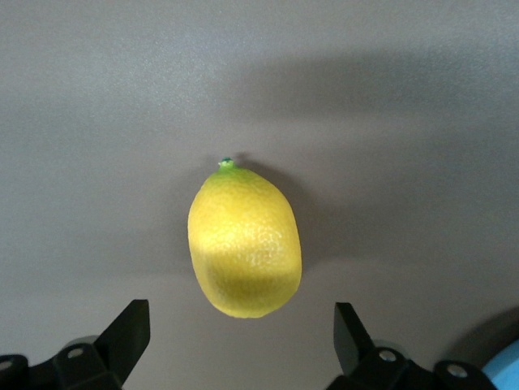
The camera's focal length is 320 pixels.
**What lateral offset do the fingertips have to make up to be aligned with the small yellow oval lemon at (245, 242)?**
Approximately 0.2 cm to the right.

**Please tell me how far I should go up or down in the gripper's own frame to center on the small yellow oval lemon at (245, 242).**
Estimate: 4.1 cm up.

